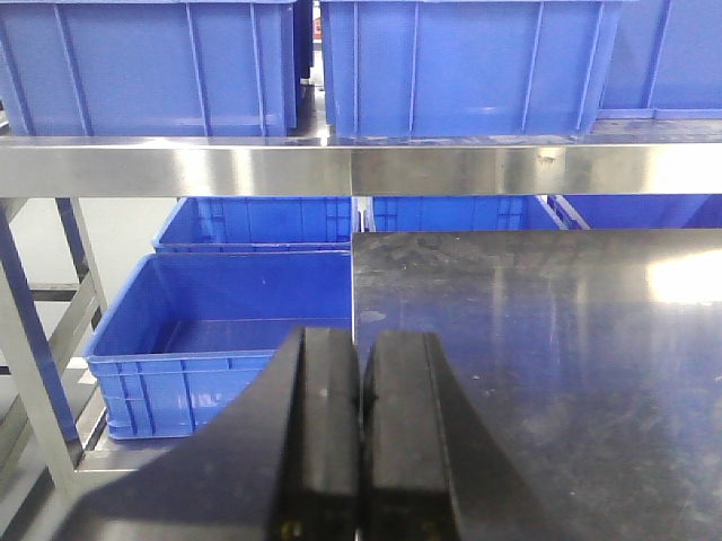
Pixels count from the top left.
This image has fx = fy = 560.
1. Is the point at (x=156, y=312) nearer than 110 in to the camera or not?
yes
2. Point to a steel table, then give the depth in inches.
(x=542, y=339), 18 in
3. What's the range from the camera to the point at (x=376, y=333) (inches)? Number only.
18
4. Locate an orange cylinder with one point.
not in the image
